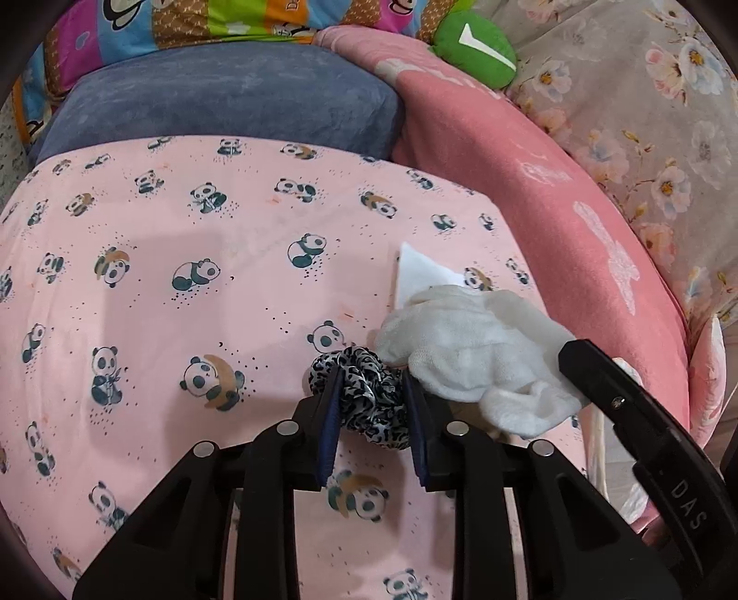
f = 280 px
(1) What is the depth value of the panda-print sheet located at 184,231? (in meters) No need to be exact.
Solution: 0.16 m
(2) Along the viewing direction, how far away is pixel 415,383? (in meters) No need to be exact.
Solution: 0.10 m
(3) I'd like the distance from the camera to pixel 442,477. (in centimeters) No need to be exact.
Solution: 6 cm
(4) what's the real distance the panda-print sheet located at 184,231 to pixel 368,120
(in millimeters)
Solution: 475 mm
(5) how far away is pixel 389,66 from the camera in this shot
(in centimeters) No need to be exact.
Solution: 46 cm
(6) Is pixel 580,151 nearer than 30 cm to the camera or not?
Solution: nope
